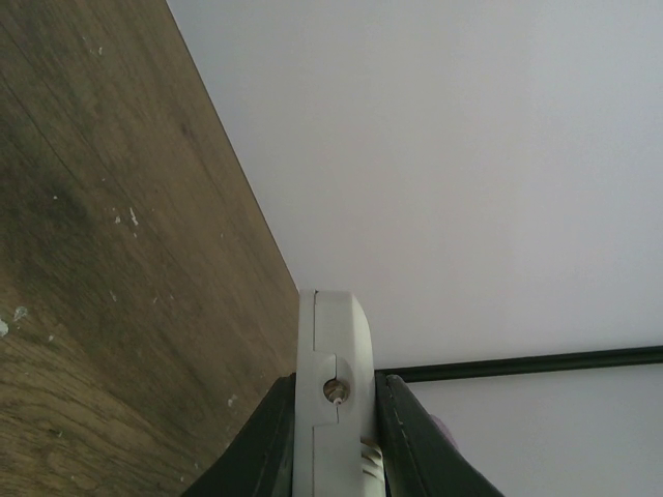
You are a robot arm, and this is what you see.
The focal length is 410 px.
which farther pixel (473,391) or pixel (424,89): pixel (473,391)
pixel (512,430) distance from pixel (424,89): 74 cm
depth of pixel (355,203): 66 cm
